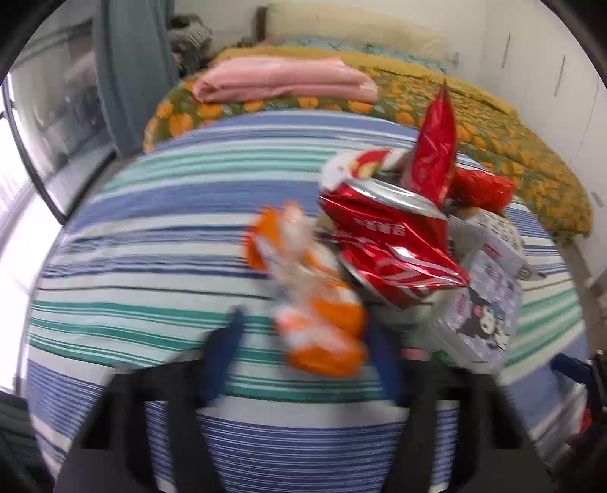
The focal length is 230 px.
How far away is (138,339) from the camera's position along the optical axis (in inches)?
4.51

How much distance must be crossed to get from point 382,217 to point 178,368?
10.8 centimetres

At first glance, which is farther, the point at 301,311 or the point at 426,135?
the point at 426,135

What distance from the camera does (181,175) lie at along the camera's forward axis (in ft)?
0.712

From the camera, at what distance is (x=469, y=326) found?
3.77 inches

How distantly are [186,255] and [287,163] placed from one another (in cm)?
14.0

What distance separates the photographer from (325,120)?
31.6cm

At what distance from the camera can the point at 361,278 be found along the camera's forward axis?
107mm

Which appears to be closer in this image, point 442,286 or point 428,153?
point 442,286

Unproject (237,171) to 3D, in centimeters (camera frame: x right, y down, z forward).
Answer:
(-6.6, -8.3, 21.8)

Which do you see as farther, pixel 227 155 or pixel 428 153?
pixel 227 155

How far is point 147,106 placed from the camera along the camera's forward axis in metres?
1.055

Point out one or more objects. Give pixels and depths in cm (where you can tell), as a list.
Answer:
- crushed red wrapper (390,242): 10.5 cm
- folded pink blanket (280,79): 32.8 cm
- grey curtain (128,68)
- orange wrapper (318,322): 10.2 cm

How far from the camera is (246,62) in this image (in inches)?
14.67

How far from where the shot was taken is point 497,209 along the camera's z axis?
6.10 inches

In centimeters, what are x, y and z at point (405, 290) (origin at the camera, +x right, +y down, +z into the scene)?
(4.6, 1.7, 9.7)

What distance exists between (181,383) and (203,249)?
113 millimetres

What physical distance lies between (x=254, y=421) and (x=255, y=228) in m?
0.110
